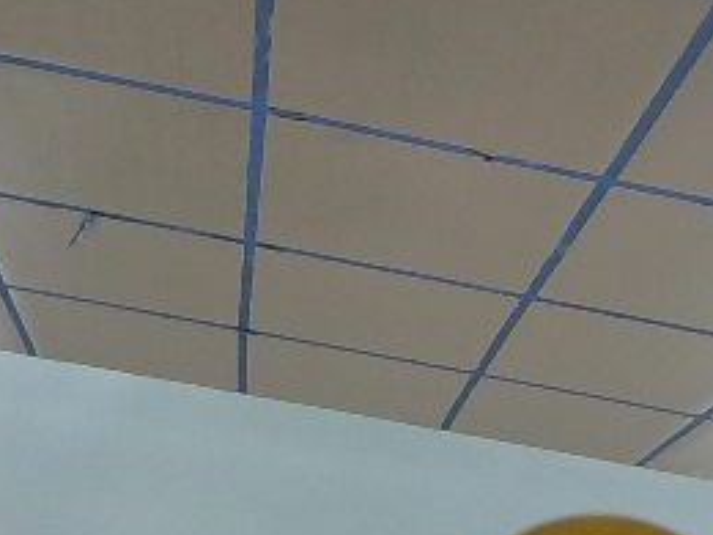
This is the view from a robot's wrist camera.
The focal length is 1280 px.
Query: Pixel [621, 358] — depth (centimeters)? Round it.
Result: Its depth is about 118 cm.
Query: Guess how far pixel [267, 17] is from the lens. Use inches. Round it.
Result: Pixel [267, 17] sits about 29 in away.
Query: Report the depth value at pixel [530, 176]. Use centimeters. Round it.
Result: Around 87 cm.
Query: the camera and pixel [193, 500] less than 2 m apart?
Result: Yes.
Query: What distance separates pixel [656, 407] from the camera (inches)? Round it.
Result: 51 in, roughly.
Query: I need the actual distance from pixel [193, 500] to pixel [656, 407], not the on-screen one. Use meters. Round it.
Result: The distance is about 0.69 m.
